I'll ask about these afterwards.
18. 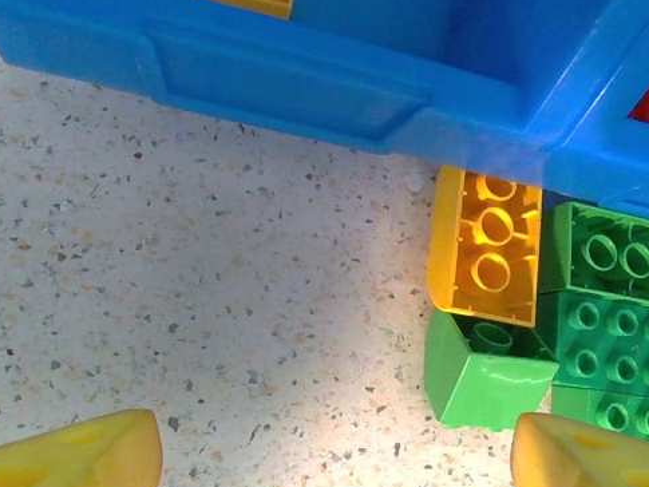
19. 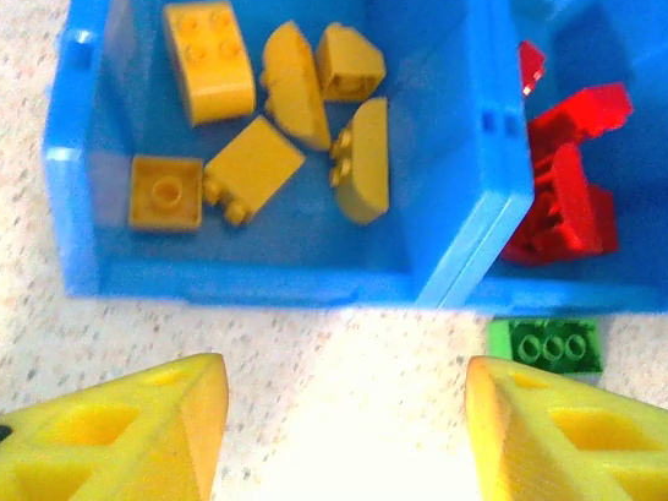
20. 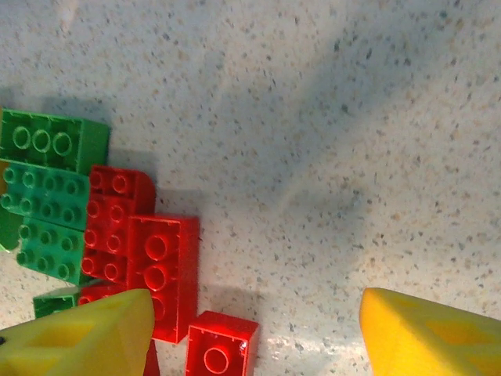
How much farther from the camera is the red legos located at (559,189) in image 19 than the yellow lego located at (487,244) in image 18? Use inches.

3.4 inches.

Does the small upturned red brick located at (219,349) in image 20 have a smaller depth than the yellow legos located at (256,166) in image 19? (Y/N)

Y.

